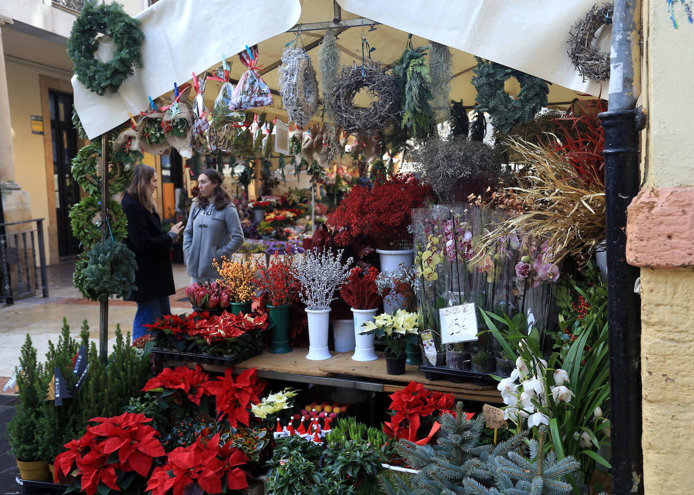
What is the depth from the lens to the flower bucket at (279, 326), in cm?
314.1
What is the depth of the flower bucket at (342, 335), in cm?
313.1
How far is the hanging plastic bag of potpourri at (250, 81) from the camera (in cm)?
281.1
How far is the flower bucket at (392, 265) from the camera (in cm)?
317.4
